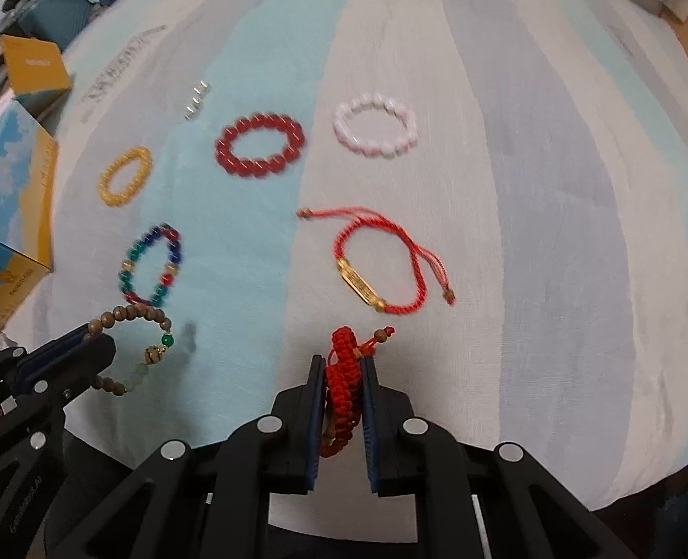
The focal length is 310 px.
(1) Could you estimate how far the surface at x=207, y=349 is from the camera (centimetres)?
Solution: 19.8 cm
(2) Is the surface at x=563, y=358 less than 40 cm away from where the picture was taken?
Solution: yes
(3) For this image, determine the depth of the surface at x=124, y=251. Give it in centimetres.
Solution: 22.0 cm
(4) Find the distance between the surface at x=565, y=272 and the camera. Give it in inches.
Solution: 7.9 in
